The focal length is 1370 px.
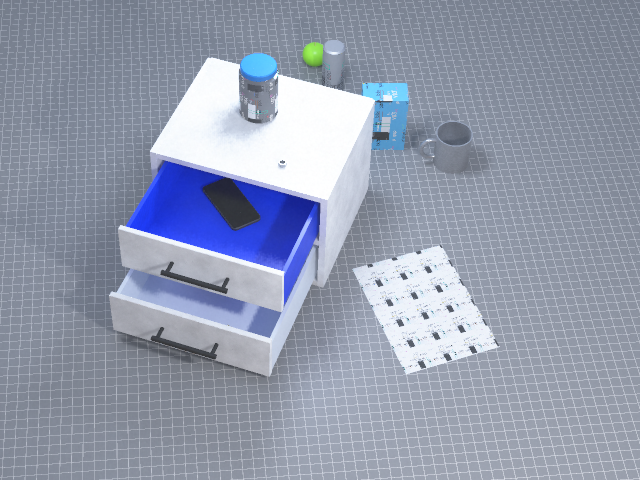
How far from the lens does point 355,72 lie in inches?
133.06

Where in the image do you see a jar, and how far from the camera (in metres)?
(258,88), 2.774 metres

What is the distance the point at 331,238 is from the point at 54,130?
779 millimetres

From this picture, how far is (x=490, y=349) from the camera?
2819 mm

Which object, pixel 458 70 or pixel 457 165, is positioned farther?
pixel 458 70

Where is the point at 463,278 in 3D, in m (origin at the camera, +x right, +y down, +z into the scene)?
(0.308, 0.083, 2.945)

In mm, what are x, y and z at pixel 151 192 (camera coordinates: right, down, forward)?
(-341, -96, 2772)

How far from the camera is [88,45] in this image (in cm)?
341.8

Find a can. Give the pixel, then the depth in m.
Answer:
(333, 64), 3.246 m

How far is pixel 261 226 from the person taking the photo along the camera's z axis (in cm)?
283.1

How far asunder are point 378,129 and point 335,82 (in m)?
0.210

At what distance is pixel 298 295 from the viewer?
280.5cm

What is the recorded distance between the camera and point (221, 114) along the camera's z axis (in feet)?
9.415

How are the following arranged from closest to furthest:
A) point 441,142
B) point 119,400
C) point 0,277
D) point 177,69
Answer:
point 119,400
point 0,277
point 441,142
point 177,69

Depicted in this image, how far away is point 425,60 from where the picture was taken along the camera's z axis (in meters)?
3.418

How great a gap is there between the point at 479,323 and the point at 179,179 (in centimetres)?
70.3

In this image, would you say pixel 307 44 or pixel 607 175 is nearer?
pixel 607 175

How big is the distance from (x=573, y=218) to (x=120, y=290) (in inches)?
40.56

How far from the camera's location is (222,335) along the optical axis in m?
2.690
